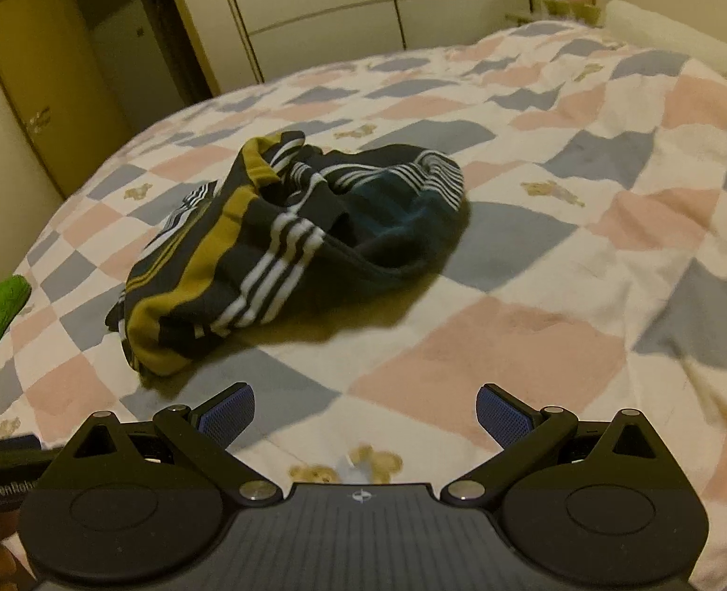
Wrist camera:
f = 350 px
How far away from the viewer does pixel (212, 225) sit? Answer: 28.6cm
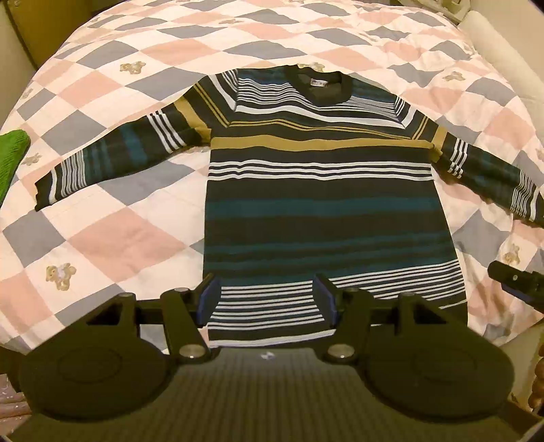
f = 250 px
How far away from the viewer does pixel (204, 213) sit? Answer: 39.5cm
